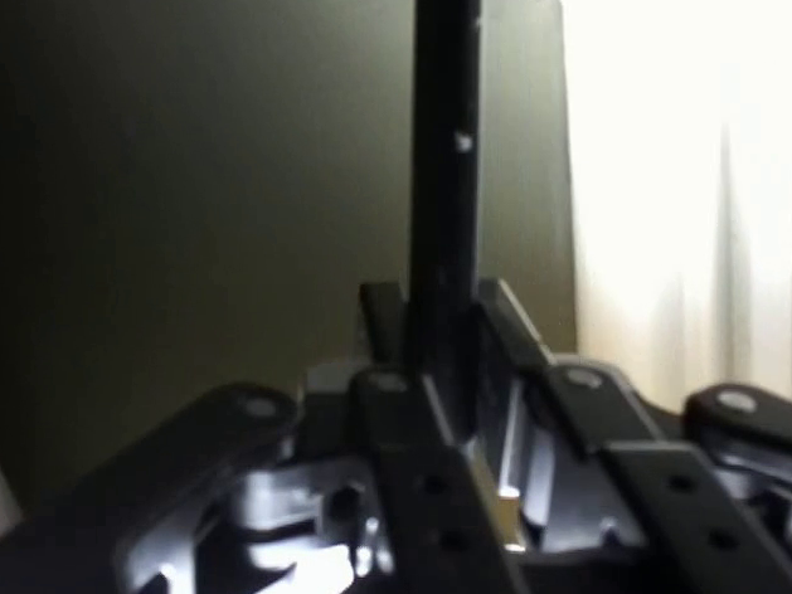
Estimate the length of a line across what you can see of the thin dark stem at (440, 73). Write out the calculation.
Actual size ≈ 1.1 cm
Endpoints: (414, 73), (480, 75)
Apparent size = sqrt((480 - 414)^2 + (75 - 73)^2) = 66 px
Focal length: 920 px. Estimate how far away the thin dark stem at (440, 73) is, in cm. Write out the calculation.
Distance = focal length * actual size / apparent size = 920 * 1.1 / 66 = 15.3 cm
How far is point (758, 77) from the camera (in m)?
0.359
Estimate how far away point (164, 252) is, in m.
0.602
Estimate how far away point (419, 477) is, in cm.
9.8
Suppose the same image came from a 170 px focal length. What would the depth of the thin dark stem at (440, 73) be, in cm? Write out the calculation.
Distance = focal length * actual size / apparent size = 170 * 1.1 / 66 = 2.8 cm
